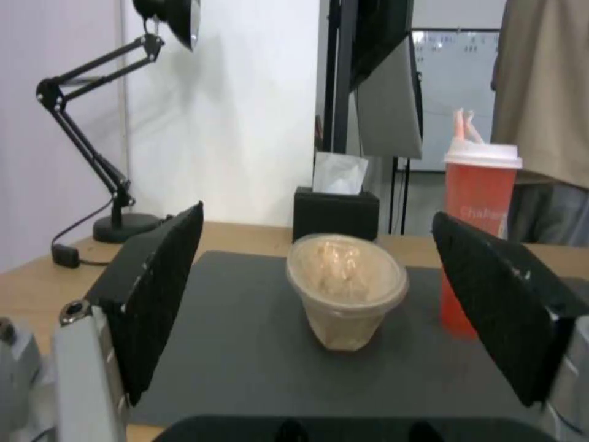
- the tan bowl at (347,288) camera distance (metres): 0.422
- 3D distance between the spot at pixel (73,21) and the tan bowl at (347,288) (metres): 0.882
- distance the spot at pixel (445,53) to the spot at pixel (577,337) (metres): 2.905
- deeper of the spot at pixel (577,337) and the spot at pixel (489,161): spot at pixel (489,161)
